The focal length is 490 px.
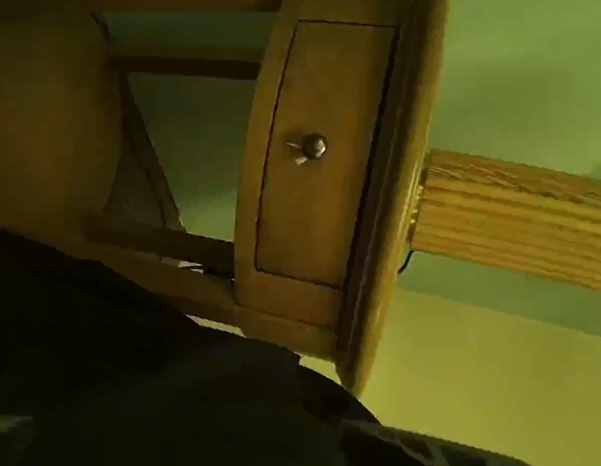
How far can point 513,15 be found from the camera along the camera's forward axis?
2.486 ft

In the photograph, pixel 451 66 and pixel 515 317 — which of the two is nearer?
pixel 451 66

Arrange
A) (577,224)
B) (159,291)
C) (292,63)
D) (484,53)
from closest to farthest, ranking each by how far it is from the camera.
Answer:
(292,63)
(159,291)
(577,224)
(484,53)

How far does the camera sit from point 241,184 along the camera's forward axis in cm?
39.6

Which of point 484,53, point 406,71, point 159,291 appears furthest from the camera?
point 484,53

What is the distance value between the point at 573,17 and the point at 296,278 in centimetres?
62.3

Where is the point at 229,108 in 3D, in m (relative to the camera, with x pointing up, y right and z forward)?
(0.280, -0.147, 1.094)

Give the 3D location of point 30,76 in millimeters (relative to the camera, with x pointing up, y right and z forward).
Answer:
(226, -361, 618)

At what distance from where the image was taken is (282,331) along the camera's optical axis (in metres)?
0.450

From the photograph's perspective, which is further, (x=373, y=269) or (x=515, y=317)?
(x=515, y=317)

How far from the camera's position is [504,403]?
49.66 inches

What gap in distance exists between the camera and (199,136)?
1189mm

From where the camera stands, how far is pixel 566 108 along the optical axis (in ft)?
2.829

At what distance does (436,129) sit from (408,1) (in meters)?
0.611

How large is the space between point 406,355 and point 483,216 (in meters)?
0.865

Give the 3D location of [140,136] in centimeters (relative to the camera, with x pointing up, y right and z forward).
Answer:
(25.0, -38.6, 118.6)

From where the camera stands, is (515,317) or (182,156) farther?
(515,317)

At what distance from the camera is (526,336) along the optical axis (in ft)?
4.491

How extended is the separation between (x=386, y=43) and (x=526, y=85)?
0.571 meters

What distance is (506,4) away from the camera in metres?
0.750

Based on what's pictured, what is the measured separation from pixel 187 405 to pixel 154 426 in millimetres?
20

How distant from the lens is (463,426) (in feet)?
4.027

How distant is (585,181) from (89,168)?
2.312 ft
